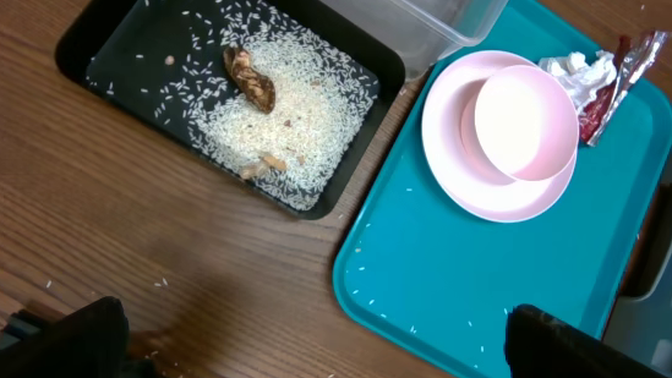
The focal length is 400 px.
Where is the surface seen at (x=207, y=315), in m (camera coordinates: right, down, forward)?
(-0.118, 0.116, 0.362)

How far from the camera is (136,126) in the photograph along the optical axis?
35.7 cm

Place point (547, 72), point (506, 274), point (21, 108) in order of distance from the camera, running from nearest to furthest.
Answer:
point (21, 108) → point (547, 72) → point (506, 274)

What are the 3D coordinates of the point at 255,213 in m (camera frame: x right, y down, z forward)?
(-0.078, 0.023, 0.379)

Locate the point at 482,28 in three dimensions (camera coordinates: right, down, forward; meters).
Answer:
(0.123, -0.135, 0.336)

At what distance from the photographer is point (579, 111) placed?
1.463ft

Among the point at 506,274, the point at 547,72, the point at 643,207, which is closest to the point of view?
the point at 547,72

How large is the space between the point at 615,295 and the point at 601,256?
4.4 cm

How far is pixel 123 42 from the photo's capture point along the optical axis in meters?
0.356

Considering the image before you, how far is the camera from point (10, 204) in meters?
0.327

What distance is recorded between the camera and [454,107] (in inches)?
16.72

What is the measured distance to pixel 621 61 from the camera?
44.5cm

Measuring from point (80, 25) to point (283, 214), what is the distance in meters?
0.238

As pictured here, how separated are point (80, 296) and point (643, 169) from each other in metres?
0.626

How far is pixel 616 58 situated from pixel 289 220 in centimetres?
41.0

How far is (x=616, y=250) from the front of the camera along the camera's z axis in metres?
0.470

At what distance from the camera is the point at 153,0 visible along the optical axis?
36.6cm

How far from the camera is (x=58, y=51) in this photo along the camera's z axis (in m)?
0.308

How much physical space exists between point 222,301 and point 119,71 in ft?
0.765

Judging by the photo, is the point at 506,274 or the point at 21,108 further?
the point at 506,274

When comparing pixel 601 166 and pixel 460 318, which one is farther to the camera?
pixel 601 166

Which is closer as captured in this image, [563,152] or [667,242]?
[563,152]

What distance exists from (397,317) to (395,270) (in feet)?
0.151
